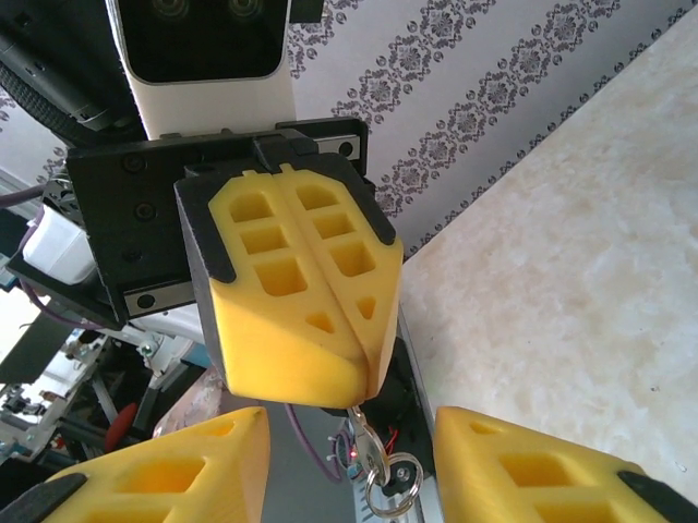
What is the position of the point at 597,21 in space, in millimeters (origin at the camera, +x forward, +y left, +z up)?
(601, -351, 347)

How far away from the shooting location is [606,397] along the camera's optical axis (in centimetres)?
34.7

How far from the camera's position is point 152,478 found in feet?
0.230

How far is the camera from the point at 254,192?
0.116 m

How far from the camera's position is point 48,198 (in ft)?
0.842

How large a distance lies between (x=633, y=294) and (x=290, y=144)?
1.226ft

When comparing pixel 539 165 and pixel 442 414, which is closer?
pixel 442 414

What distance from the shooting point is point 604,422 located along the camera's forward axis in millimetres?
337

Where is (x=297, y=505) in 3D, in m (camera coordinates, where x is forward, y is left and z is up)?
(0.548, 0.067, -0.308)

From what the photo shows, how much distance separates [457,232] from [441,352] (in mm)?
201

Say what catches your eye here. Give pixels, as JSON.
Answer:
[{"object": "thin silvery key", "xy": [377, 463]}]

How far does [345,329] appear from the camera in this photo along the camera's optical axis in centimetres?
9.4

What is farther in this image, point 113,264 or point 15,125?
point 15,125

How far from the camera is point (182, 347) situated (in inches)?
35.45

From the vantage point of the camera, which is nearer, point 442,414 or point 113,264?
point 442,414

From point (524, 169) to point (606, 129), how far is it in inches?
4.40

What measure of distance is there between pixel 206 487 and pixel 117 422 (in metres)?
3.306

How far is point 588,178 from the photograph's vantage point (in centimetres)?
50.1
